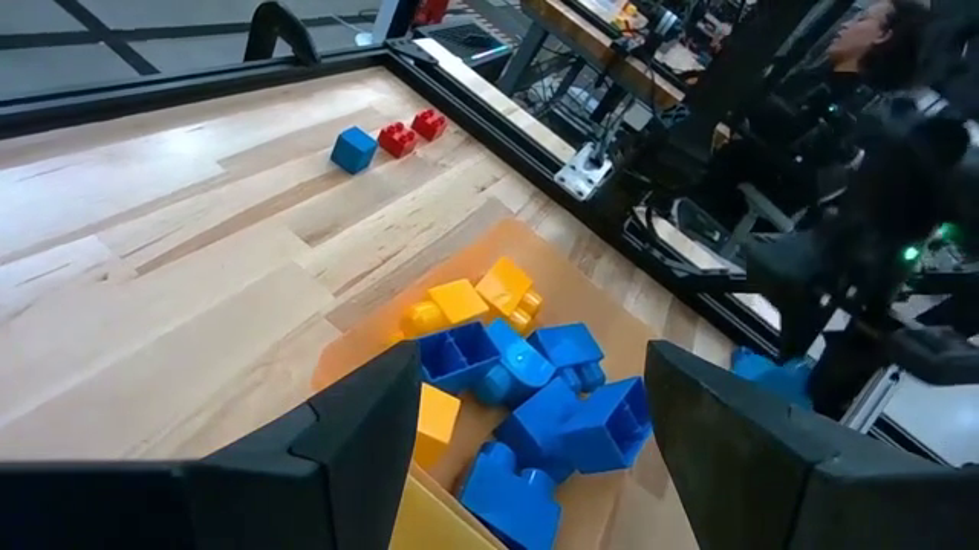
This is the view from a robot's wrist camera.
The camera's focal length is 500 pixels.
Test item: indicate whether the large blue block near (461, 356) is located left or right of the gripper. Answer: left
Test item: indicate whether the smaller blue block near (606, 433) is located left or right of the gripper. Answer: right
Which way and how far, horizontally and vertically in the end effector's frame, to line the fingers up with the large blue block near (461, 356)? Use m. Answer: Move 0.031m left and 0.103m down.
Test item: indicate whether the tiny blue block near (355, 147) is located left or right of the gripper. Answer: left
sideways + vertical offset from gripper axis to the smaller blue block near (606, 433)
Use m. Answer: Shift 0.058m right and 0.134m down.
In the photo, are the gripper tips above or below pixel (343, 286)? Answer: The gripper tips appear below pixel (343, 286) in the photo.
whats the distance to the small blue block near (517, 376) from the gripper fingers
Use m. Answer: 0.271m.
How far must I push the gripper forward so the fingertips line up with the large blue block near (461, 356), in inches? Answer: About 7.5in.
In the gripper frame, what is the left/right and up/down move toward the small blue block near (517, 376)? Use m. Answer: It's 0.008m right and 0.141m down.
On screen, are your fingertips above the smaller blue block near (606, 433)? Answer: Yes.
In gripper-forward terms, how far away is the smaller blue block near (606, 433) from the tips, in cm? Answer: 15.3cm ahead.
